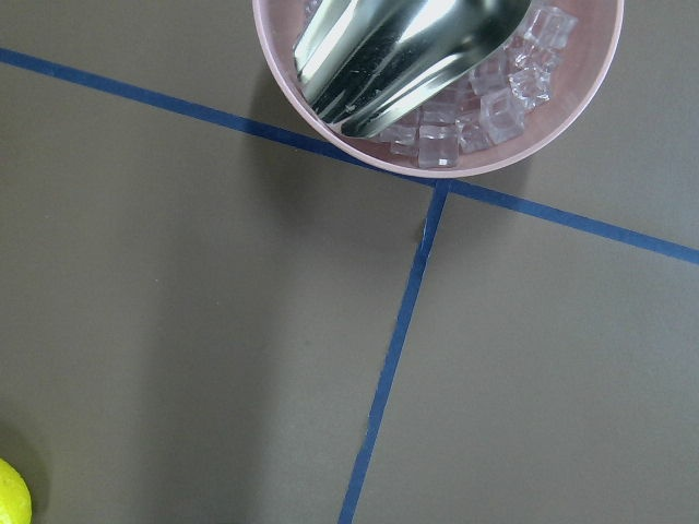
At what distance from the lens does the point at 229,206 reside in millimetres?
367

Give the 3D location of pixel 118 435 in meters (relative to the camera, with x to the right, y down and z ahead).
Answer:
(-0.170, 0.128, 0.369)

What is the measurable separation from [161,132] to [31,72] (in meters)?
0.101

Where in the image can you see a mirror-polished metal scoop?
(403, 55)

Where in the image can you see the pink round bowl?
(436,166)

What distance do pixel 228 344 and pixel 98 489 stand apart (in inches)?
5.64

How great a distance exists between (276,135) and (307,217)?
6.3cm

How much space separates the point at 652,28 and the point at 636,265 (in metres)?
0.176

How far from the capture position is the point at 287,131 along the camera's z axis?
1.202 ft

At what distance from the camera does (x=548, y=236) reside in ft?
1.228

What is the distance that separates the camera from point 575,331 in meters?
0.377

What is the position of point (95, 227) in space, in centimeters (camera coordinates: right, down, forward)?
(-18.4, -2.4, 36.4)

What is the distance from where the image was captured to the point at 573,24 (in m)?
0.315

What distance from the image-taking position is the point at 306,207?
1.209 feet

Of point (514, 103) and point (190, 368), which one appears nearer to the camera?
point (514, 103)

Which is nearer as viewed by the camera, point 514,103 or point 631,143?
point 514,103

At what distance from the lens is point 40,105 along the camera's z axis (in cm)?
36.1

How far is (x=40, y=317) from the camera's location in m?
0.365

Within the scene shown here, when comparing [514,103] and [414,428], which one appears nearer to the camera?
[514,103]
